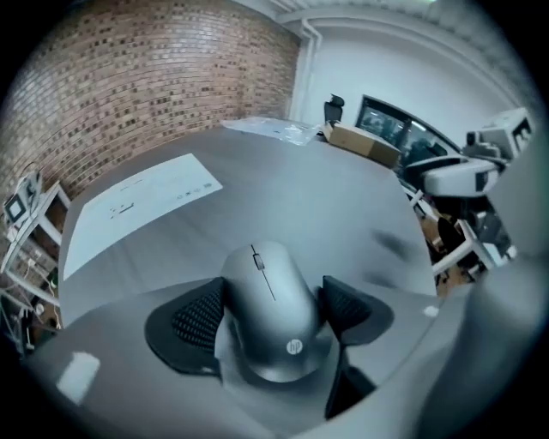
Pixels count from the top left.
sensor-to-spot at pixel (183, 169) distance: 23.2 centimetres
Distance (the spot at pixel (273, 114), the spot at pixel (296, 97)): 68.4 centimetres
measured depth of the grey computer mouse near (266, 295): 7.3 centimetres
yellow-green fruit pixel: Not in the image
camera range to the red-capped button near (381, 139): Not in frame
